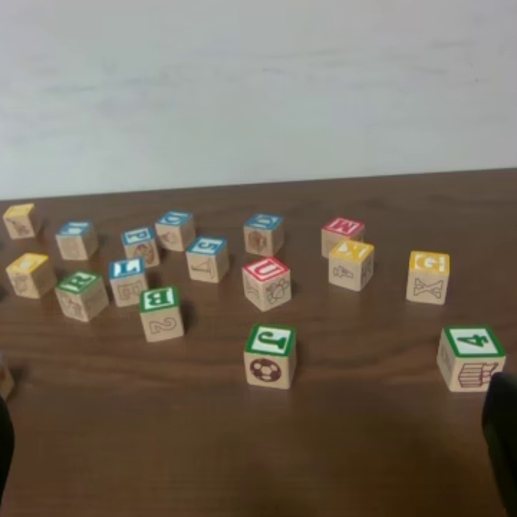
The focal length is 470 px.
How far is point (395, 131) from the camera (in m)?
0.572
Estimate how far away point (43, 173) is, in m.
0.638
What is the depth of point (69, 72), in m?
0.566
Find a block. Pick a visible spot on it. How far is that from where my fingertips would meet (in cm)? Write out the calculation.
Where the fingertips would meet: pixel (234, 427), depth: about 9.5 cm
Block: pixel (471, 352), depth: about 28.8 cm
Ahead = object depth - fingertip depth = 28.8 - 9.5 = 19.3 cm
Right of the fingertips: about 14.7 cm
Down from the fingertips: about 2.5 cm
Straight-line distance = sqrt(ahead^2 + right^2 + down^2) = sqrt(19.3^2 + 14.7^2 + 2.5^2) = 24.4 cm
